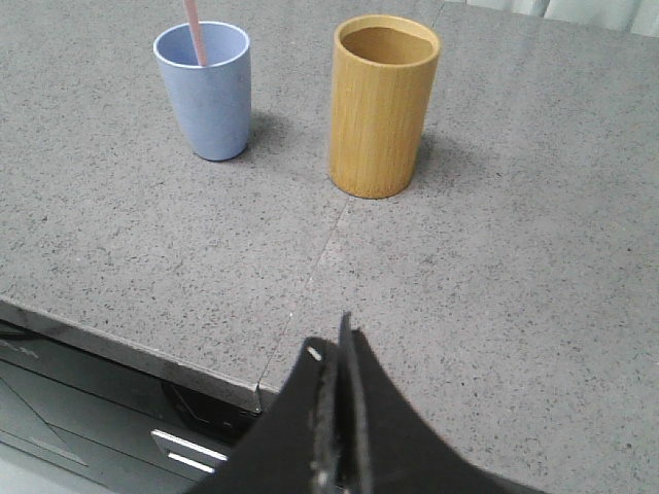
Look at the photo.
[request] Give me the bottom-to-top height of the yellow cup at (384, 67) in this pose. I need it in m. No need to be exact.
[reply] 0.13 m
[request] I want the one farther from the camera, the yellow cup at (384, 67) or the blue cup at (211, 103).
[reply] the blue cup
